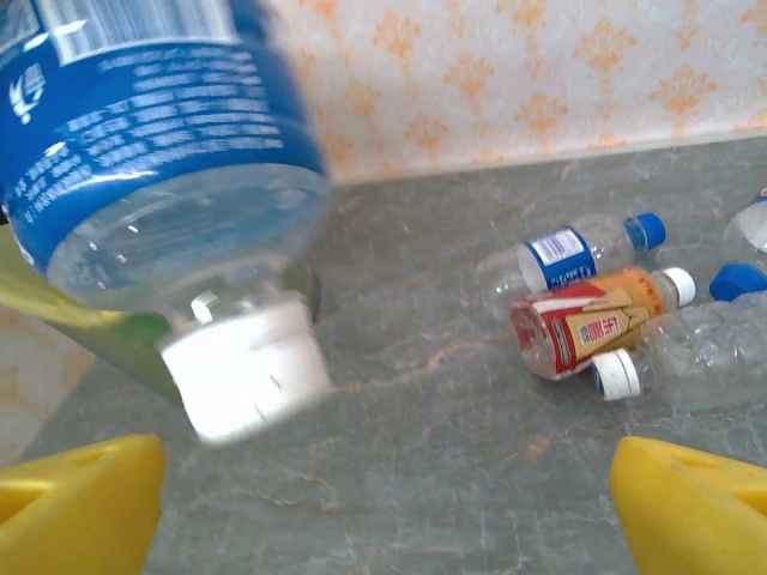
(1) To bring the white cap at (248, 370) to the blue label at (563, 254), is the motion to the right or to the left in the image?
1: left 2: right
Solution: 2
(2) Taking the blue-labelled bottle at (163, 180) as the fixed target, in which direction, right or left, must the blue label travel within the frame?
1: left 2: right
Solution: 1
(3) With respect to the camera, is the blue-labelled bottle moved farther or closer when it's brought to the blue label?
1: closer 2: farther
Solution: 2
(4) Moving the blue-labelled bottle toward the white cap at (248, 370): up or down, as seen in the picture?
1: down 2: up
Solution: 1
(5) Using the blue label as the origin, is the white cap at (248, 370) up or down along the image's vertical axis?
1: up 2: down
Solution: 2
(6) Does the white cap at (248, 370) have to move farther from or closer to the camera to get to the blue label?
1: farther 2: closer
Solution: 1
